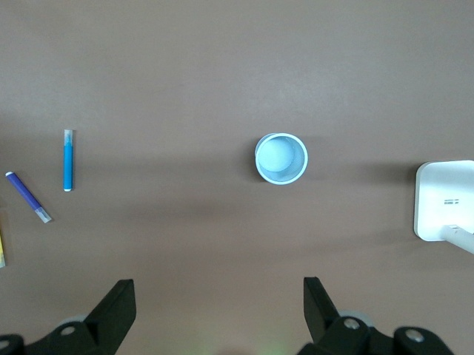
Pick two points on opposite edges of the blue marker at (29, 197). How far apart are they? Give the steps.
True size ≈ 13.1 cm
Edge pixels: (8, 172), (48, 221)
Apparent size = sqrt((48 - 8)^2 + (221 - 172)^2) = 63 px
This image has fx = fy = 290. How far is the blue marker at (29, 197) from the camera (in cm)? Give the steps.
Depth = focal length * true size / apparent size = 290 * 13.1 / 63 = 60.3 cm
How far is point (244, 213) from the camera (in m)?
0.616
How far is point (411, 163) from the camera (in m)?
0.582
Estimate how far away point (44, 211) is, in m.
0.628
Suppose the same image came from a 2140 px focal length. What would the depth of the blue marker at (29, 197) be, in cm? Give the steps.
Depth = focal length * true size / apparent size = 2140 * 13.1 / 63 = 445.0 cm
